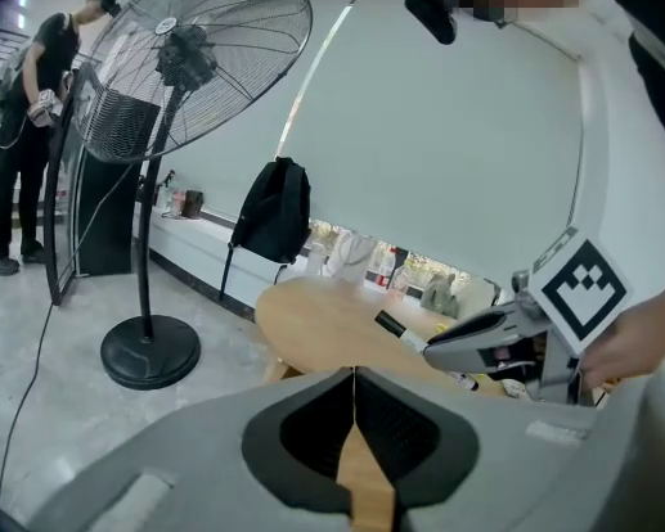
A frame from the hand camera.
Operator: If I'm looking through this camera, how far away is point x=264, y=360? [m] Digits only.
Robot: 0.815
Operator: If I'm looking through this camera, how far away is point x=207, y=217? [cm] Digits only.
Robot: 136.7
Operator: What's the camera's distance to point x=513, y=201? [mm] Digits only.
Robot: 740
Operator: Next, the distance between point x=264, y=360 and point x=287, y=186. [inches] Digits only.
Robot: 30.4
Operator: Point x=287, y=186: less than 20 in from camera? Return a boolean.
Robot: false
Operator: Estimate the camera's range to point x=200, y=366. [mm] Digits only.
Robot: 655
